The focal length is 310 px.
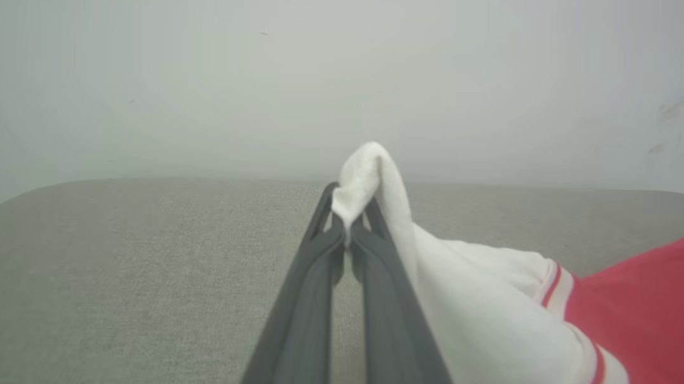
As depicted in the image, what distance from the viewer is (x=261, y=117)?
0.523m

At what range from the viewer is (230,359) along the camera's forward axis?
0.214 m

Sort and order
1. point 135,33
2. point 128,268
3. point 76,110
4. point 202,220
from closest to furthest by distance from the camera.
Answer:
point 128,268 → point 202,220 → point 135,33 → point 76,110

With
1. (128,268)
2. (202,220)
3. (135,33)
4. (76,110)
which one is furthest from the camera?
(76,110)

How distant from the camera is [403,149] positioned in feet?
1.888

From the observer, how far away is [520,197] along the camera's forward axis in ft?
1.381

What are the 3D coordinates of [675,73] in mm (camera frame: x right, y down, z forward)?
(662, -233, 534)

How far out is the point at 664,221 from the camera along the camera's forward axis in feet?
1.294

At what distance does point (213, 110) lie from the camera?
1.676ft

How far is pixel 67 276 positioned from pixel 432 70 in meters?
0.522

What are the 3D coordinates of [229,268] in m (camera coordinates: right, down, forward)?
(-0.097, 0.066, 0.279)

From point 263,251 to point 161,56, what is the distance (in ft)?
1.193

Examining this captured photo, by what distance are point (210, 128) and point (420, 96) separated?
0.363 m

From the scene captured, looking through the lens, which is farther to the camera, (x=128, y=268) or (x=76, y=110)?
(x=76, y=110)

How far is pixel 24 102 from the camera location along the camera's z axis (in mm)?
485

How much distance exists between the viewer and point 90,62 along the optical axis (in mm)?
457

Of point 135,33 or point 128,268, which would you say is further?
point 135,33

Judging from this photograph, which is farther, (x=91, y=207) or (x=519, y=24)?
(x=519, y=24)

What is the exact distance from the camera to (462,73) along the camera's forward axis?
0.503 metres

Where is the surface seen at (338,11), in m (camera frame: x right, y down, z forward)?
(-0.005, -0.268, 0.437)

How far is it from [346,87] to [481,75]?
9.30 inches

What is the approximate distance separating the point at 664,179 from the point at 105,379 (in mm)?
1063

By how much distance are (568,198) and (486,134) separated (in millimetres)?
197
